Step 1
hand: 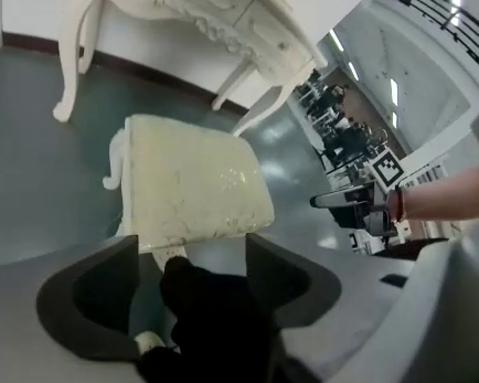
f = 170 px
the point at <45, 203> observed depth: 32.5 centimeters
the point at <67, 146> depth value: 40.7 centimeters
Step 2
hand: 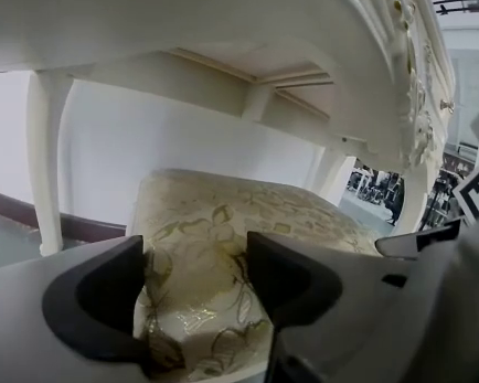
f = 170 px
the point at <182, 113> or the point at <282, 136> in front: The point at <182, 113>
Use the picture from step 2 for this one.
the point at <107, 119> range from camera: 31.4 centimeters
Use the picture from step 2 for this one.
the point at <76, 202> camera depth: 38.6 centimeters
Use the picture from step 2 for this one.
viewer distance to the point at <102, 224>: 46.9 centimeters
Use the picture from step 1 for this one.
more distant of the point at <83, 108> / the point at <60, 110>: The point at <83, 108>
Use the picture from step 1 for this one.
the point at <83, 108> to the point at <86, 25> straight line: 40.8 centimeters
